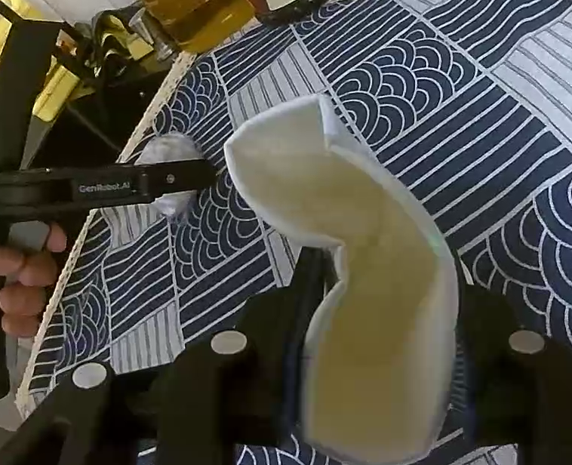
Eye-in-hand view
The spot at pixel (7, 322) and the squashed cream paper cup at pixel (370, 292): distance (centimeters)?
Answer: approximately 23.3cm
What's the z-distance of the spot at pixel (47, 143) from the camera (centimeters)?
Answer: approximately 73.4cm
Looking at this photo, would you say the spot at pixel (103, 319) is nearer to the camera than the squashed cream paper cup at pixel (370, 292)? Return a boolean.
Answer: false
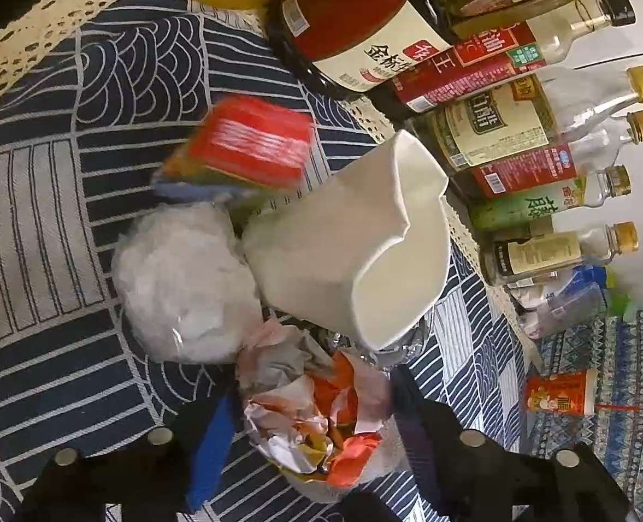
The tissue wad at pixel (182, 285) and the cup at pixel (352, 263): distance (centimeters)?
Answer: approximately 5.1cm
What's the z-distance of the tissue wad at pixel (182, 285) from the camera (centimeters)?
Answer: approximately 9.6cm
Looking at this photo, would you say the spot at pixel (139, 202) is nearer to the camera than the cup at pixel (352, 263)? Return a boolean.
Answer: false
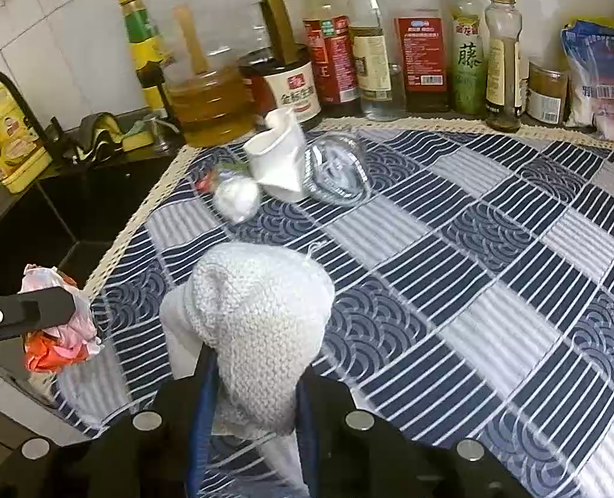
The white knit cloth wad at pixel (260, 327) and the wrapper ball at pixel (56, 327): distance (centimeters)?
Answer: approximately 11.3cm
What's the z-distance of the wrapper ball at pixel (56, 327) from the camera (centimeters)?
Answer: approximately 14.0cm
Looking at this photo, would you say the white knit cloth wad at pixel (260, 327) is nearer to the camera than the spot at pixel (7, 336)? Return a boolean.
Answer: true
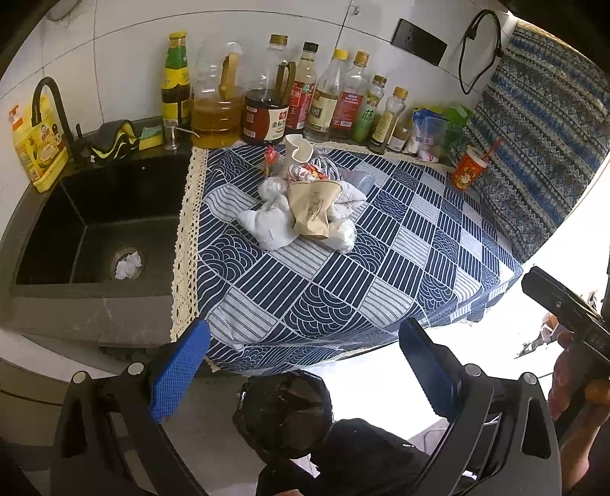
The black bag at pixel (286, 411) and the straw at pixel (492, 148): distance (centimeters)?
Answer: approximately 102.5cm
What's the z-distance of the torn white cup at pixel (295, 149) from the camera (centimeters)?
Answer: approximately 37.2cm
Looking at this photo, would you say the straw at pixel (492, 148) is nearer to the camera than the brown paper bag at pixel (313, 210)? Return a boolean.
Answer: false
